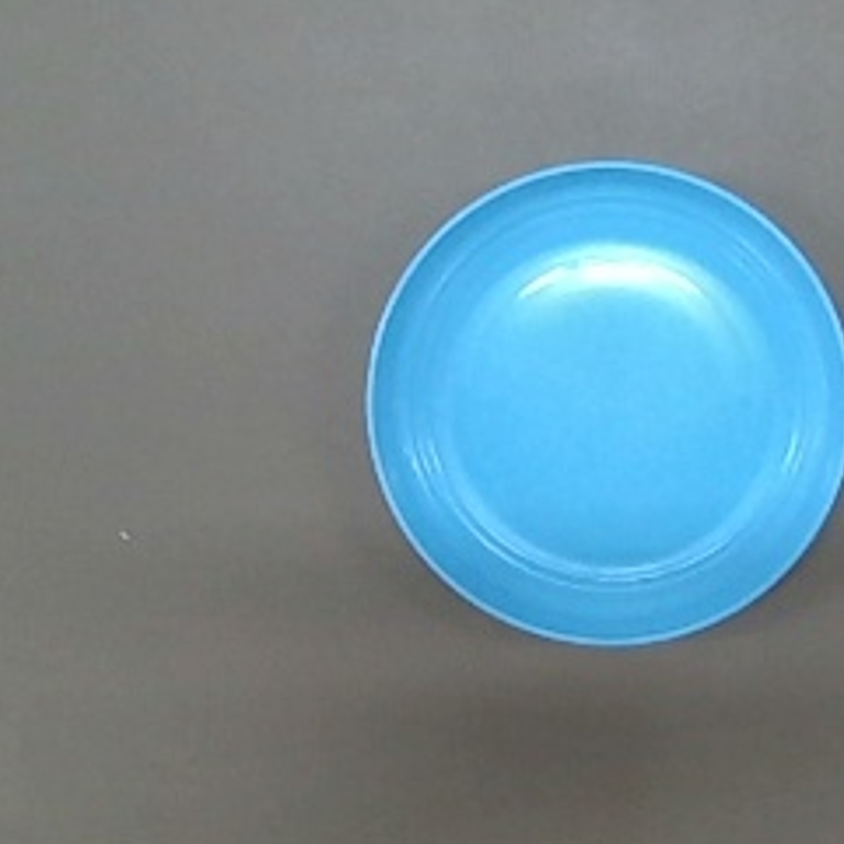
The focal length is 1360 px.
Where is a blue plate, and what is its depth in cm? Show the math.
Pixel: (607, 362)
Endpoints: (611, 162), (611, 642)
Span in the image = 642 - 162 = 480 px
Actual span ≈ 19.7 cm
Distance = focal length × actual span / span in the image = 1360 × 19.7 / 480 = 55.8 cm
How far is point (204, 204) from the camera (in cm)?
57.4
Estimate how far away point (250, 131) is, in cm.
57.1
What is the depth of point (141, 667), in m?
0.593
